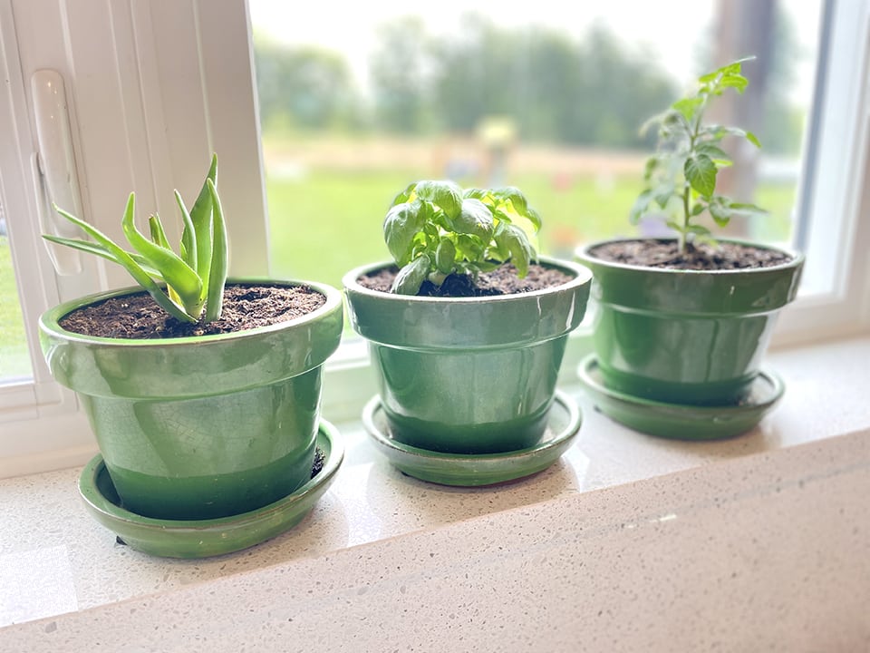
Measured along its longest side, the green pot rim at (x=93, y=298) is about 0.165 m.
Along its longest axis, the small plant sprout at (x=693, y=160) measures 0.127 m.
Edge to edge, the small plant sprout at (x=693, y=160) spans 0.086 m.
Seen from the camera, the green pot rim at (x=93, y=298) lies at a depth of 0.542 m.
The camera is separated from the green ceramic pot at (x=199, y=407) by 0.482 m.
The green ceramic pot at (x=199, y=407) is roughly 0.143 m across.
